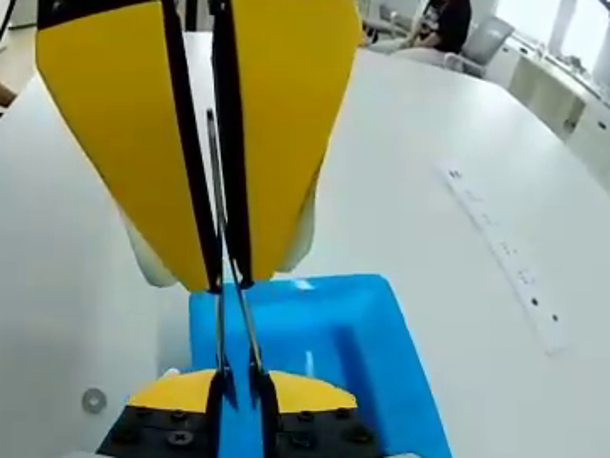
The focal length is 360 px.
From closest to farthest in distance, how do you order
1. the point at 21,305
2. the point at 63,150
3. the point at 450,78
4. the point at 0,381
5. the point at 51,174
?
the point at 0,381
the point at 21,305
the point at 51,174
the point at 63,150
the point at 450,78

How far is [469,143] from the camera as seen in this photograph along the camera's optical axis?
52.8 cm

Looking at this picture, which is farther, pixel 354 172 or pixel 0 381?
pixel 354 172

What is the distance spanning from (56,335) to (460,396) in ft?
0.944

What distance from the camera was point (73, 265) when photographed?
0.738ft

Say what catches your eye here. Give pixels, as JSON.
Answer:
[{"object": "tweezers", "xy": [250, 329]}]

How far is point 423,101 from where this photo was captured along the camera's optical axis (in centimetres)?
61.1

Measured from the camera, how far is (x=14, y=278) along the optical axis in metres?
0.199

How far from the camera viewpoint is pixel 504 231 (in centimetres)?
38.2

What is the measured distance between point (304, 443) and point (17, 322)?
0.222 m

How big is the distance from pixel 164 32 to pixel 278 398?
88 mm

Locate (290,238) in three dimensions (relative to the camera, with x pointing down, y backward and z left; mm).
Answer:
(2, -58, 2)

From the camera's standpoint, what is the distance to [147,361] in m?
0.195

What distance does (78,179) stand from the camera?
28.5cm

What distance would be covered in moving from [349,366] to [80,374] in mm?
174

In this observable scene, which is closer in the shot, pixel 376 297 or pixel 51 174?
pixel 376 297

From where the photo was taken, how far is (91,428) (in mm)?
154

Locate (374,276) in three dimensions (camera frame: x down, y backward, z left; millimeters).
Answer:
(30, -219, -44)
